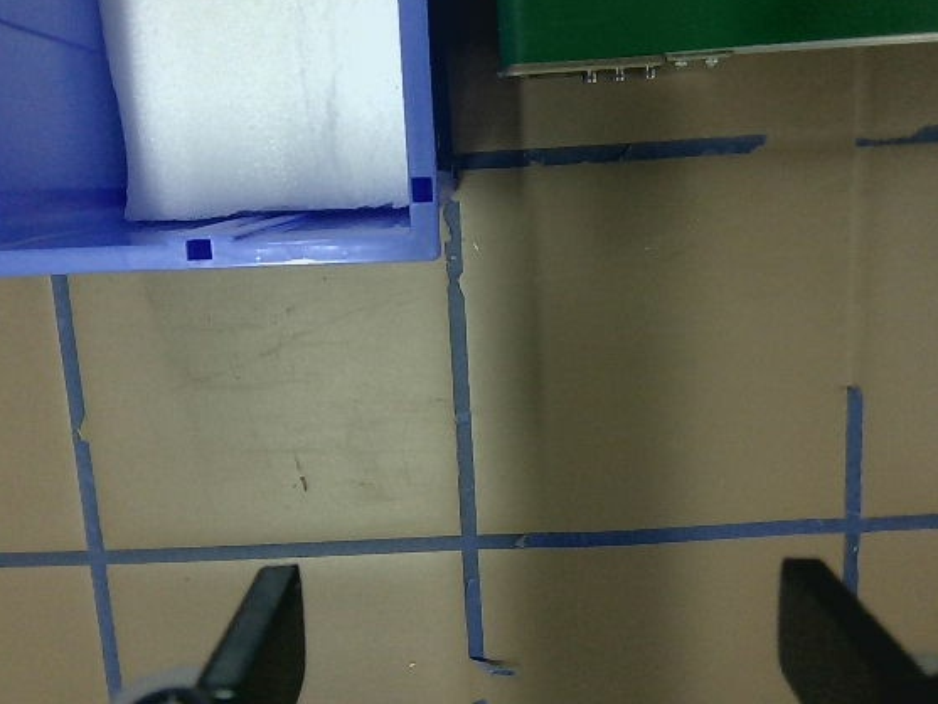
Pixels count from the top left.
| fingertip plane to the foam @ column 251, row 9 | 11 in. |
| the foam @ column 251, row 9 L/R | Left. |
